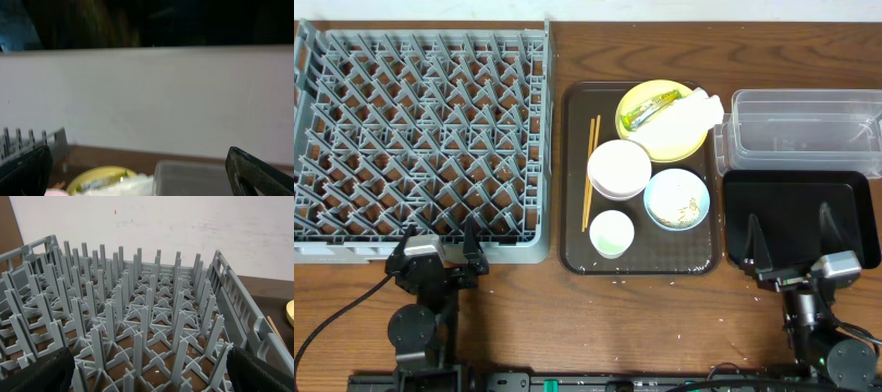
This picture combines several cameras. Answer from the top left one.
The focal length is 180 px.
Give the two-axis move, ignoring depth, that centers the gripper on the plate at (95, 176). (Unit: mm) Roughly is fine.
115 mm left and 328 mm down, roughly.
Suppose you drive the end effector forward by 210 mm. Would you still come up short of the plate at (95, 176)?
Yes
